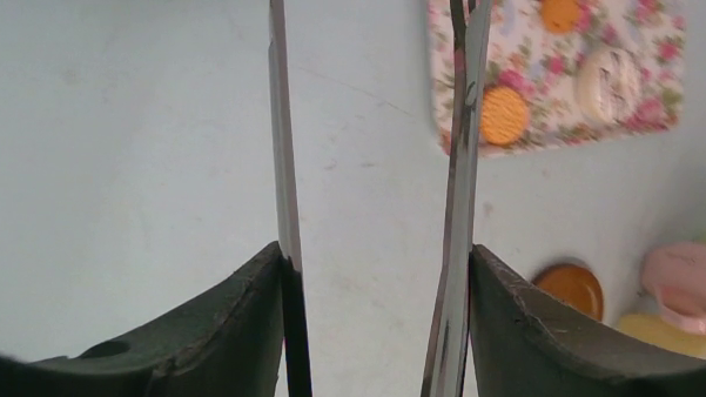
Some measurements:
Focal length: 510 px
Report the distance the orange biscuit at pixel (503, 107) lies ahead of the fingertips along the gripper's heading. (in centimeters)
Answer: 24.5 centimeters
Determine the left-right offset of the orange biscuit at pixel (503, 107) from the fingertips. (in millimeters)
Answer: right 101 millimeters
